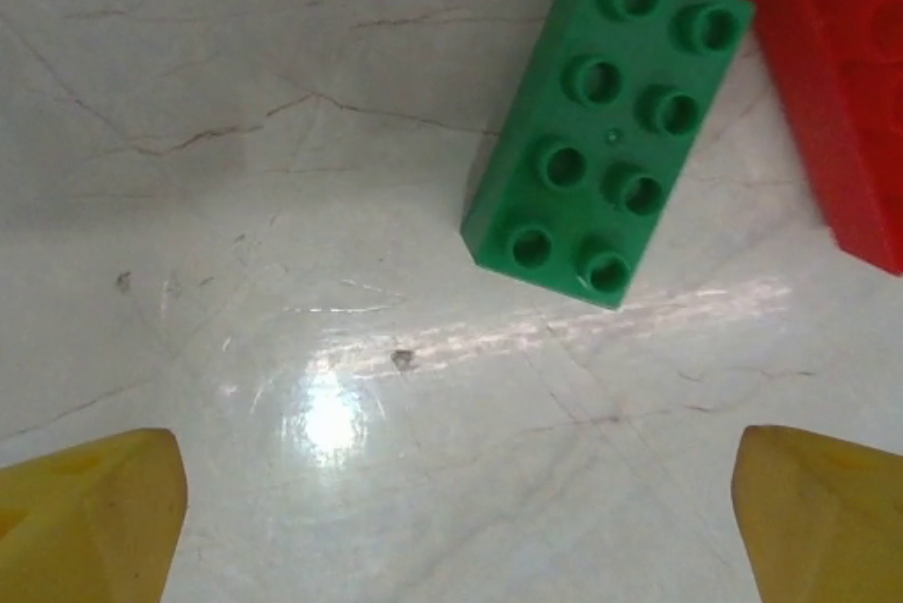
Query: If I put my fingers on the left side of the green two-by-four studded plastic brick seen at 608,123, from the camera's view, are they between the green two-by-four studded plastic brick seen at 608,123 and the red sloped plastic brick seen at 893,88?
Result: No
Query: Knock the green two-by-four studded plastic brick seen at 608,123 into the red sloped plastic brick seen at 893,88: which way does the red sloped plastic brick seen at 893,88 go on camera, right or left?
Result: Right
